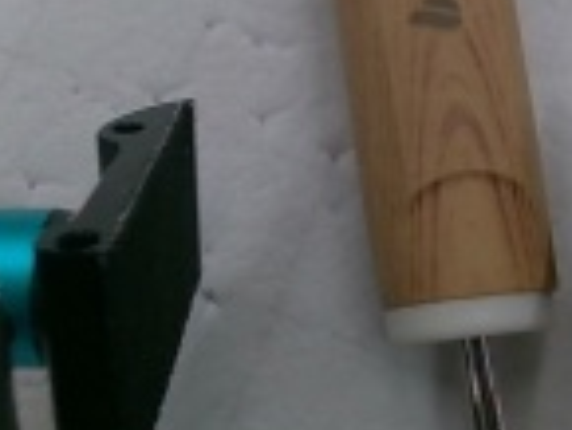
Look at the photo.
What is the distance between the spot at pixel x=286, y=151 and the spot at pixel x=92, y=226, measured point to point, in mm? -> around 53 mm
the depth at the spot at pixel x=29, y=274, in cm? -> around 7.0 cm
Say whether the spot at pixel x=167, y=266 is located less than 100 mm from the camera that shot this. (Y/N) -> Y
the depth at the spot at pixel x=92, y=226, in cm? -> around 6.9 cm
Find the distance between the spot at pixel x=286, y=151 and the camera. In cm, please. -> around 11.8 cm
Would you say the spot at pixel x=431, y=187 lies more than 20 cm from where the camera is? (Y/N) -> N
